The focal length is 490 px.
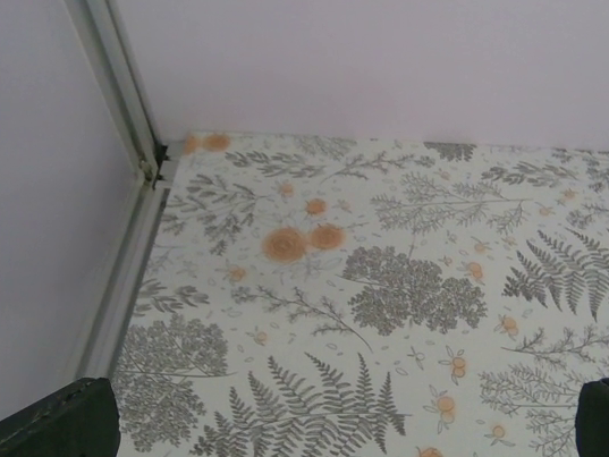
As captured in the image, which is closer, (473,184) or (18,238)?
(18,238)

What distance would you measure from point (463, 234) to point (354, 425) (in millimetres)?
212

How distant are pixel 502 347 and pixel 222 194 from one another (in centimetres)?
30.1

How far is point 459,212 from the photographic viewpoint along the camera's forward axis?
48.5cm

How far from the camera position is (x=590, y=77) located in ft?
1.532

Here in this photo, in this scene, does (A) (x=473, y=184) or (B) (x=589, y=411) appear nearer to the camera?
(B) (x=589, y=411)

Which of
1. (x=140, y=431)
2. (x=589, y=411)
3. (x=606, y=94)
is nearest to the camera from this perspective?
(x=589, y=411)

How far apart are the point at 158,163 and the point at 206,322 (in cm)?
22.9

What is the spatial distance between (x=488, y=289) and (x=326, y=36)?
278 mm

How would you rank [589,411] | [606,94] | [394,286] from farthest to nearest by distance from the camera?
[606,94]
[394,286]
[589,411]

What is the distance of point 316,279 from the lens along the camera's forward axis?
442 millimetres

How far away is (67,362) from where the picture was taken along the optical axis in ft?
1.431

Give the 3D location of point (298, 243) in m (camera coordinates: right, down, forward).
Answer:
(-0.005, 0.014, 0.467)

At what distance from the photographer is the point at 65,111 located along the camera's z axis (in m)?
0.425

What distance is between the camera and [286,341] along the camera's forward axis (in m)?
0.407

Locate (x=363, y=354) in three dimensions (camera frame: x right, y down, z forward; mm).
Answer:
(48, 103, 398)

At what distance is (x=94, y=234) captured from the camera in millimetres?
485

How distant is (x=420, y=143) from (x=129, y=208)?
12.87 inches

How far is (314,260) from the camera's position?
0.455m

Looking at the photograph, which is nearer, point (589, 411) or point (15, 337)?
point (589, 411)

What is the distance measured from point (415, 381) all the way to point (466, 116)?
0.290 metres

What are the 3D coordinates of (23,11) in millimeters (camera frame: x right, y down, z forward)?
(-200, -154, 361)

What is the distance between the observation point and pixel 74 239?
45.1 centimetres
